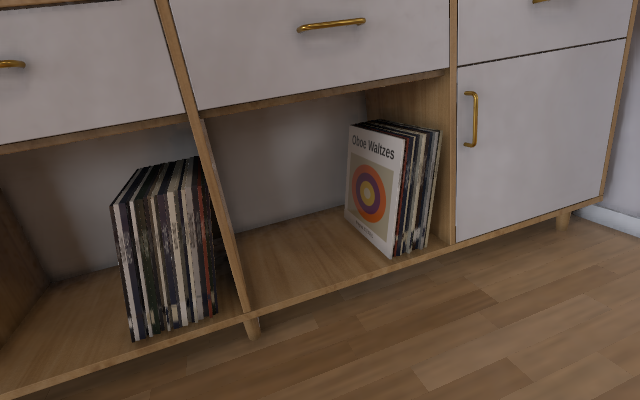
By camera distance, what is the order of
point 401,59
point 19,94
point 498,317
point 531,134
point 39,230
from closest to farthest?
point 19,94 → point 401,59 → point 498,317 → point 531,134 → point 39,230

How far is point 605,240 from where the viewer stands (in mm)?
1029

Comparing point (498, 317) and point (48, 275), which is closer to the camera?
point (498, 317)

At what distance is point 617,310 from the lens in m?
0.774

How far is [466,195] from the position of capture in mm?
870

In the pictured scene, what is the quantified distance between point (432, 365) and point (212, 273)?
1.680 feet

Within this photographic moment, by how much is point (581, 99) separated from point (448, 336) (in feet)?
2.352

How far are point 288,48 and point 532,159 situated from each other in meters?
0.713

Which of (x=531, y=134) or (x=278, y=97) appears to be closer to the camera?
(x=278, y=97)

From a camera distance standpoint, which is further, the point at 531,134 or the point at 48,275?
the point at 48,275

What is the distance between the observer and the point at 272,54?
616 mm

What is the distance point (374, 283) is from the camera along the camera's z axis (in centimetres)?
99.4

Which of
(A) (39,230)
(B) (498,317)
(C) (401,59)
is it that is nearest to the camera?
(C) (401,59)

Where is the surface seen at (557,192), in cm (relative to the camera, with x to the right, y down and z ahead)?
(69.1, -2.2, 97.7)

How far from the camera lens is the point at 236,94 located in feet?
2.026

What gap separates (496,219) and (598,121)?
40.0 centimetres

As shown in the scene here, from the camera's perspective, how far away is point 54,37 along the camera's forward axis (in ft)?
1.675

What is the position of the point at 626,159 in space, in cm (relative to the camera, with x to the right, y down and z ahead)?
(92.0, -12.2, 100.9)

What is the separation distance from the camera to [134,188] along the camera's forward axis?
2.366ft

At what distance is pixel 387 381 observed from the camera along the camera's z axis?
0.689m

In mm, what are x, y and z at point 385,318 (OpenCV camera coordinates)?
(167, 302, 855)

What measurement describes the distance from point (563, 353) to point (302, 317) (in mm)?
587

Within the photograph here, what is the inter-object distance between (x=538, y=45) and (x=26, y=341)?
139.2 centimetres
